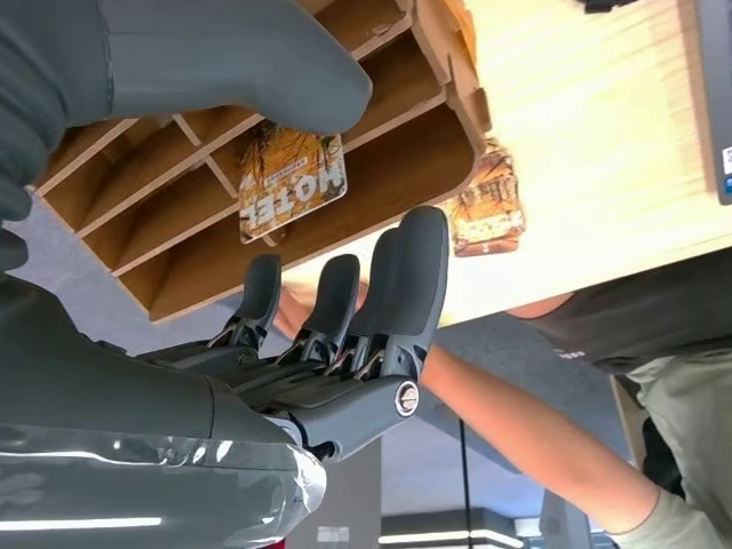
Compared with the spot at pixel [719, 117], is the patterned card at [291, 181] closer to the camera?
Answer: Yes.
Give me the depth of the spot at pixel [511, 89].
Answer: 0.32 m from the camera.
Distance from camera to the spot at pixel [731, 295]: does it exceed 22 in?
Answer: Yes.
